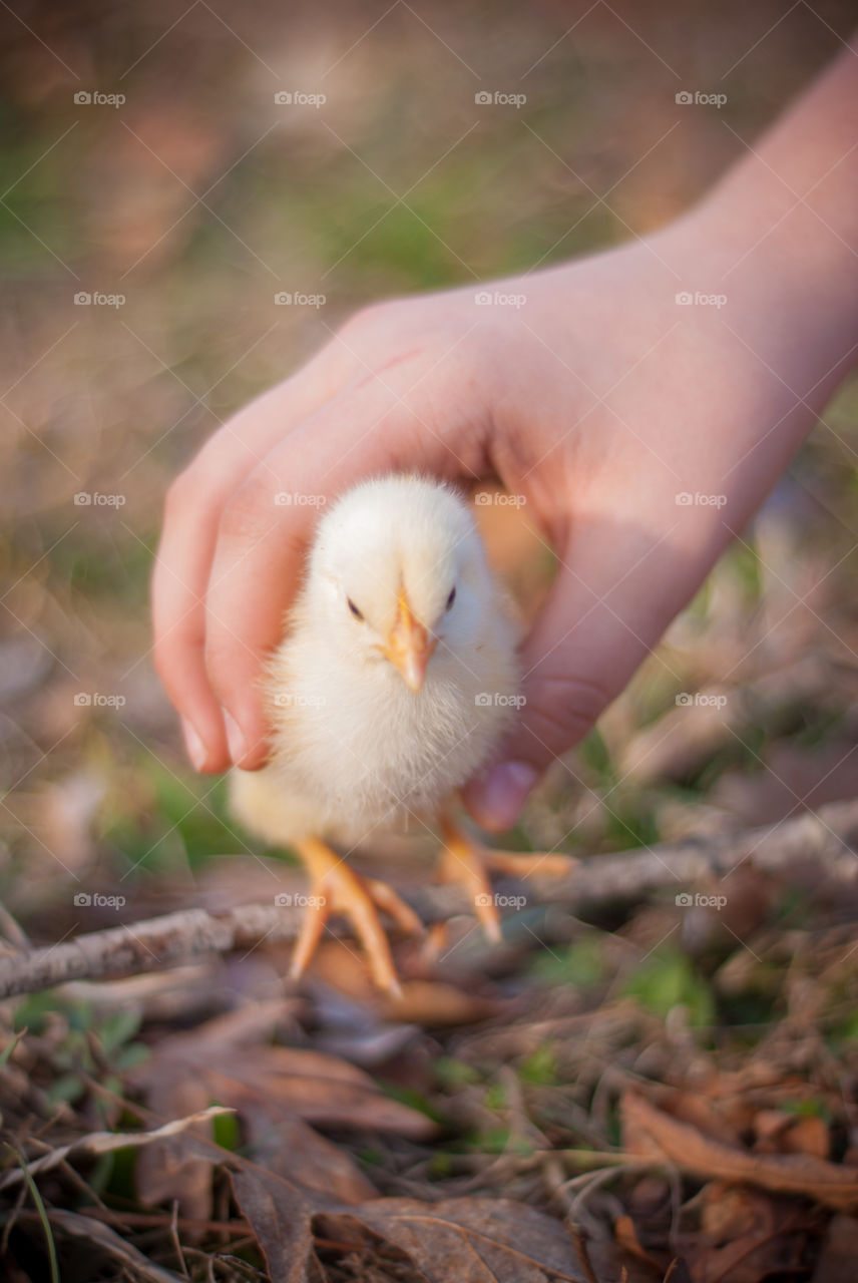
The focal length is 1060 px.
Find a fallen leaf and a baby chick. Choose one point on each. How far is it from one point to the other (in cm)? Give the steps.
Fallen leaf: pixel (283, 1085), depth ≈ 17.6 cm
Baby chick: pixel (385, 702), depth ≈ 17.9 cm
Difference across the image ≈ 6.6 cm
Depth difference = 17.9 - 17.6 = 0.3 cm
Total distance = sqrt(difference across the image^2 + depth difference^2) = sqrt(6.6^2 + 0.3^2) = 6.6 cm
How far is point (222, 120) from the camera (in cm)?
18.2
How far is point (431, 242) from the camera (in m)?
0.192
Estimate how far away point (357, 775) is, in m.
0.183
